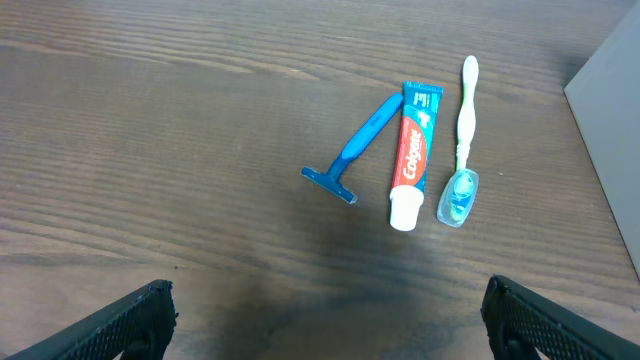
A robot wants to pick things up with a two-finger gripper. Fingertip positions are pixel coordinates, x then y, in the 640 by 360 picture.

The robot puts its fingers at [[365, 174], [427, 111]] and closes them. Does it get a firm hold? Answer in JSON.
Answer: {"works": false, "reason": "finger_hits_object"}

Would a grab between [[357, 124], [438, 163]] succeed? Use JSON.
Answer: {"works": true}

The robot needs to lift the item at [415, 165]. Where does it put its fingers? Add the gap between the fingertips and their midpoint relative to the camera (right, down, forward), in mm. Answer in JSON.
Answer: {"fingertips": [[359, 116], [443, 165]], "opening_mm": 76, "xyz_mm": [60, -31, 252]}

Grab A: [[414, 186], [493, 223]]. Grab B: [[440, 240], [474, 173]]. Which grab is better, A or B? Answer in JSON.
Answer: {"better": "B", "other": "blocked"}

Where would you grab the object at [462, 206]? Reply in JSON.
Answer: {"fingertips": [[432, 189], [478, 213]]}

